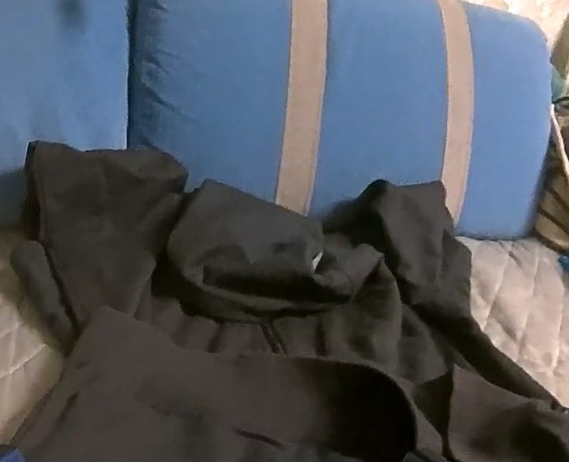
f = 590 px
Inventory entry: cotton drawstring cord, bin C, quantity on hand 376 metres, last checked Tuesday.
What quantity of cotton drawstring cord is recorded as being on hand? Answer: 376 metres
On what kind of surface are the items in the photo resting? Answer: A light-coloured quilted cover
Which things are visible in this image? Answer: A dark hooded top, another dark garment, blue striped cushions and a pale quilted cover are visible.
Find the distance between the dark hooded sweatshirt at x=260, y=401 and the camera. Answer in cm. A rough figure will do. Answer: ~38 cm
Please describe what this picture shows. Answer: The picture shows dark garments, including a hooded top, laid out on a pale quilted cover in front of blue cushions with greyish stripes.
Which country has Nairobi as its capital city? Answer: Nairobi is the capital city of Kenya.
